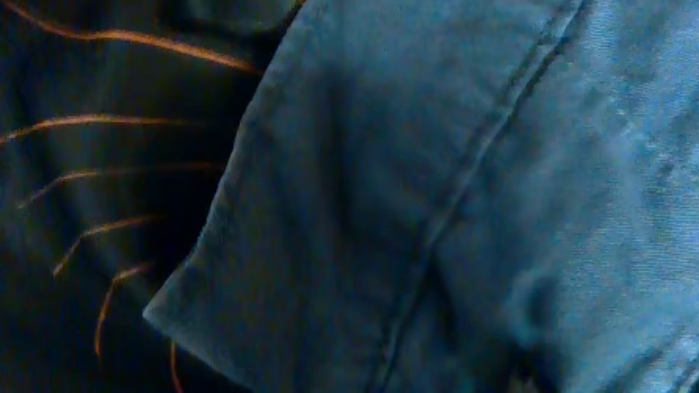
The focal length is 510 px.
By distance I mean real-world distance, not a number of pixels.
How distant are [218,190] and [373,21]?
0.119 feet

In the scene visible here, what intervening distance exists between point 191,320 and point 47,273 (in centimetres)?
2.6

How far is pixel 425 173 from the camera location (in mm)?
80

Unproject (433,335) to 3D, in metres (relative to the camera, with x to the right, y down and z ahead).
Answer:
(0.014, 0.023, 0.082)

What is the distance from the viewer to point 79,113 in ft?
0.283

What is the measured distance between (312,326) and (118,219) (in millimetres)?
36

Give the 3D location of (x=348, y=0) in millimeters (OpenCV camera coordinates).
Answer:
(0, -31, 83)

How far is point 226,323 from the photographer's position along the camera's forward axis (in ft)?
0.267

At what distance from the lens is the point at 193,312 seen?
0.081 metres

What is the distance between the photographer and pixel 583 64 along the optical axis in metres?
0.082

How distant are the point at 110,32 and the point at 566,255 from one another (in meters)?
0.082

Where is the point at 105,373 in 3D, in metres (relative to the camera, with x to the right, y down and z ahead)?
(-0.039, 0.029, 0.085)

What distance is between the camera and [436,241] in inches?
3.18

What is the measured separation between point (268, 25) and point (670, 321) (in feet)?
0.271

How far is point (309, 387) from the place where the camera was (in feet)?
0.271

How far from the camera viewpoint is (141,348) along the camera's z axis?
0.085 metres

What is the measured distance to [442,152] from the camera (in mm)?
80

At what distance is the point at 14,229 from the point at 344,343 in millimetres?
56
